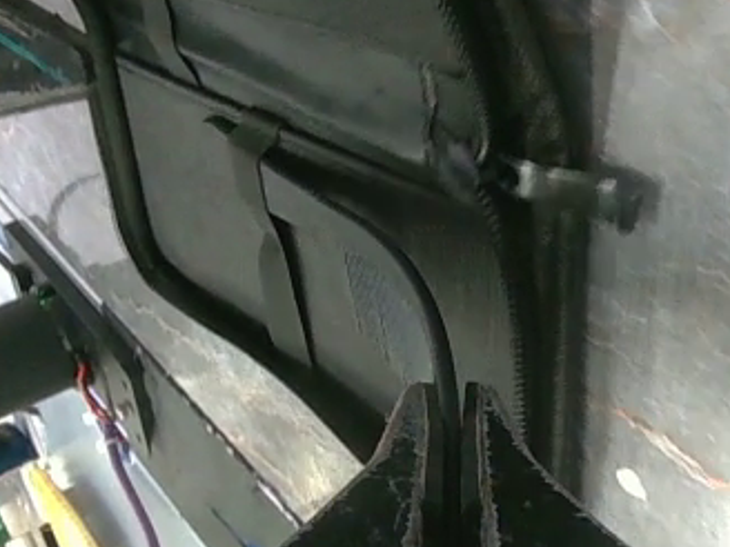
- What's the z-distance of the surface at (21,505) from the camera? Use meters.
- roughly 0.936 meters
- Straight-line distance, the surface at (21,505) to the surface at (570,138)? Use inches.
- roughly 35.9 inches
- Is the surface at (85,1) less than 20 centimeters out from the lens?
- no
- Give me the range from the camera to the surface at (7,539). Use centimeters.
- roughly 91.6 centimeters
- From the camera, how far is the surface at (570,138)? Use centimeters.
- roughly 15.4 centimeters
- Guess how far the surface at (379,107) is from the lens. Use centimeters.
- roughly 18.7 centimeters
